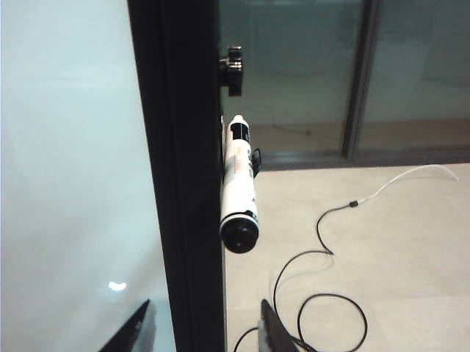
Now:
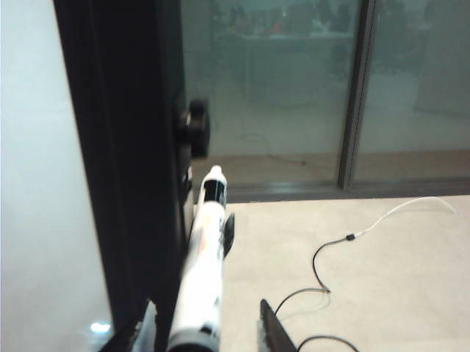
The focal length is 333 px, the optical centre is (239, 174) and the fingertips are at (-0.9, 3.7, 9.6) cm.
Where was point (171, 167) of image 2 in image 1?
[215, 101]
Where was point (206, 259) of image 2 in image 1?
[241, 176]
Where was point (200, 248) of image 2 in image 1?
[235, 168]
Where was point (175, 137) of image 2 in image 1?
[218, 78]
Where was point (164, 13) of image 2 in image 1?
out of view
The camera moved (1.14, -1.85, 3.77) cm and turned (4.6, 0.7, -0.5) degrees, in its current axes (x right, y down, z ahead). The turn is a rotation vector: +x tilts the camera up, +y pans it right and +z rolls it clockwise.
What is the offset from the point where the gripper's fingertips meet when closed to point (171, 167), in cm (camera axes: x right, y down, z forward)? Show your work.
In image 1: (215, 101)
Lens distortion: small
With the camera's turn undone = (215, 101) rotated by (-4.6, -0.7, 0.5) degrees = (212, 128)
Shift in x = 212 - 171 = 41 px
Pixels from centre = 212 - 239 = -27 px
Depth = (focal length * move right - pixels from centre * move ahead) / shift = (333 * 1.14 - (-27) * 3.77) / 41 = (379.62 - (-101.79)) / 41 = 481.41 / 41 = 11.7 cm
Right of the camera = (x - centre x) * depth / focal length = (171 - 239) * 11.7 / 333 = -2.4 cm
Down from the camera = (y - centre y) * depth / focal length = (167 - 174) * 11.7 / 333 = -0.2 cm
From the fingertips = (right, down, depth) - fingertips = (-2.4, -0.2, 11.7) - (-0.9, 3.7, 9.6) = (-1.5, -3.9, 2.1) cm
Between the fingers? no
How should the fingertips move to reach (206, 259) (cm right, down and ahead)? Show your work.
In image 1: (241, 176)
Lens distortion: small
With the camera's turn undone = (241, 176) rotated by (-4.6, -0.7, 0.5) degrees = (237, 203)
Shift in y = 203 - 259 = -56 px
Pixels from centre = 203 - 174 = 29 px
Depth = (focal length * move down - pixels from centre * move ahead) / shift = (333 * (-1.85) - 29 * 3.77) / (-56) = (-616.05 - 109.33) / (-56) = -725.38 / (-56) = 13.0 cm
Right of the camera = (x - centre x) * depth / focal length = (206 - 239) * 13.0 / 333 = -1.3 cm
Down from the camera = (y - centre y) * depth / focal length = (259 - 174) * 13.0 / 333 = 3.3 cm
From the fingertips = (right, down, depth) - fingertips = (-1.3, 3.3, 13.0) - (-0.9, 3.7, 9.6) = (-0.4, -0.4, 3.4) cm
Between the fingers? no
